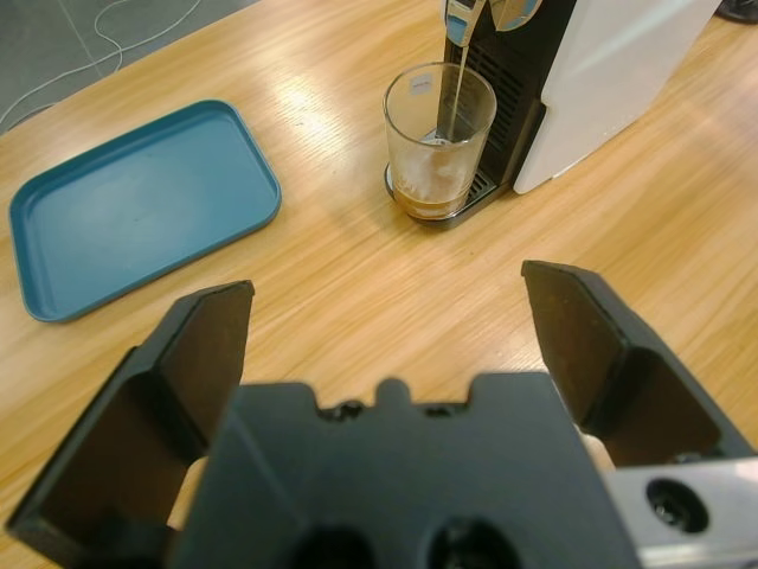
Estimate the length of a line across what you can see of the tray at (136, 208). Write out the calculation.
Real span ~ 24.0 cm
Edges: (17, 266), (257, 148)
Span in the image = sqrt((257 - 17)**2 + (266 - 148)**2) = 267 px
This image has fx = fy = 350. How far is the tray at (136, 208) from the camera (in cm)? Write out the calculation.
Depth = focal length * real span / span in the image = 350 * 24.0 / 267 = 31.5 cm
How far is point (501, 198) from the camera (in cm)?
32.6
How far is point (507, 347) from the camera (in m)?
0.279
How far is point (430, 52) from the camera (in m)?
0.396
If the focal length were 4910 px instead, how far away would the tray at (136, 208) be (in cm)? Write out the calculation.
Depth = focal length * real span / span in the image = 4910 * 24.0 / 267 = 441.3 cm
